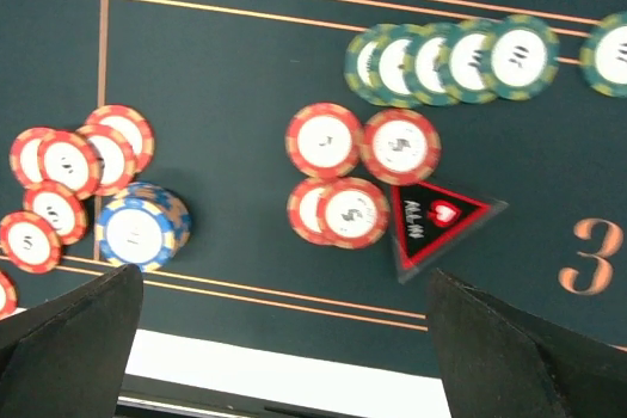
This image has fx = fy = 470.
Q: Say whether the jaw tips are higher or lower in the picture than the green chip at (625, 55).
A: In the picture, the jaw tips appear lower than the green chip at (625, 55).
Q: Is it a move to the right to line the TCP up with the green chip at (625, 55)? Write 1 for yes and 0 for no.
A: 1
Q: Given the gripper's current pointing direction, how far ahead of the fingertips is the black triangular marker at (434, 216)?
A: Roughly 8.2 centimetres ahead of the tips.
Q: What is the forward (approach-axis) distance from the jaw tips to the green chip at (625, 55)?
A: Roughly 12.7 centimetres ahead of the tips.
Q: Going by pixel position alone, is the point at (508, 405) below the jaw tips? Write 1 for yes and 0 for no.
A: 1.
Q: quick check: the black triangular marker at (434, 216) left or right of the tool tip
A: I'm going with right.
